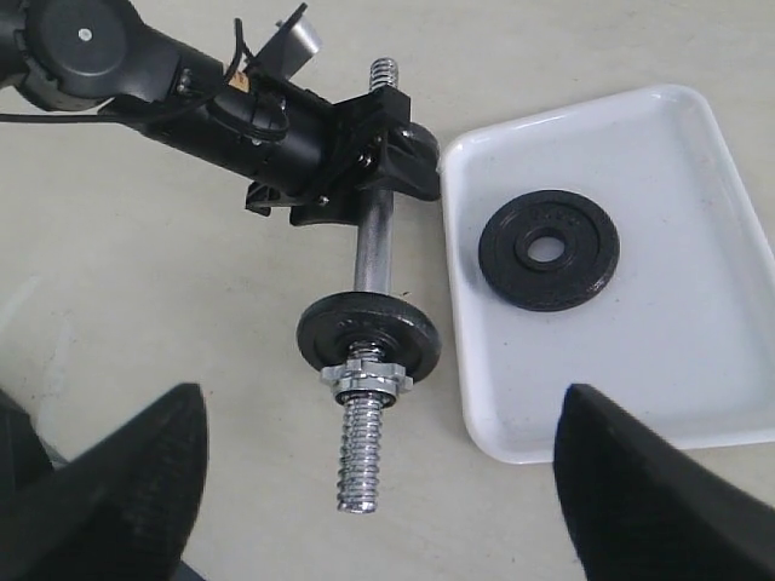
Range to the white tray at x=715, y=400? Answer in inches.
Somewhere near 13.5in.
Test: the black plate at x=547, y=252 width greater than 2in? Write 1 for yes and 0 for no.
1
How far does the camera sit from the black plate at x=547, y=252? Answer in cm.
Looks like 41.8cm.
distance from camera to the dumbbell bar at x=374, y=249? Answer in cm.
34.0cm or so.
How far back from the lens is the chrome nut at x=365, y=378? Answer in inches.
Roughly 11.2in.
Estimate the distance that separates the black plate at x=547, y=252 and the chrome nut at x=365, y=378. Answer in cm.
Around 19.3cm.
